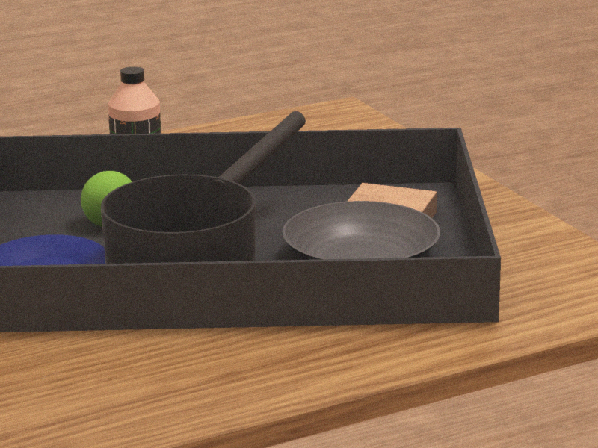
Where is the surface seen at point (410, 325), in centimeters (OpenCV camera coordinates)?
(11.9, 10.8, 190.6)

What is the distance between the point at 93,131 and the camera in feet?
16.02

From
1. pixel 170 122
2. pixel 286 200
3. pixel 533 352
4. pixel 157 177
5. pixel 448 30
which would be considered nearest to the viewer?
pixel 533 352

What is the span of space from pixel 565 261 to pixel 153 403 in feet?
1.81

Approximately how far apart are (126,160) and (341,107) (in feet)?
1.37

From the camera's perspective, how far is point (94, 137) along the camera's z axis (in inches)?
88.08

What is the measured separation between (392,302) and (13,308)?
39.9cm

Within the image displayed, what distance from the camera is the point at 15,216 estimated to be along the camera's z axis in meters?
2.19

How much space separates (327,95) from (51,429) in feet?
11.44

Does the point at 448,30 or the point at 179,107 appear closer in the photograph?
the point at 179,107

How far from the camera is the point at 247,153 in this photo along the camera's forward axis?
2080 mm

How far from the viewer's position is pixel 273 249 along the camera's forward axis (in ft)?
6.85

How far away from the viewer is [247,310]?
1.90 metres

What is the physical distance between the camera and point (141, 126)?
2264mm

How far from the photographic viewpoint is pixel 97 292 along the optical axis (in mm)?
1886

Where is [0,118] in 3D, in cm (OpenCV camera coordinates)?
(-83.1, -29.4, 499.3)

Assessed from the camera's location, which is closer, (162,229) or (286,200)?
(162,229)
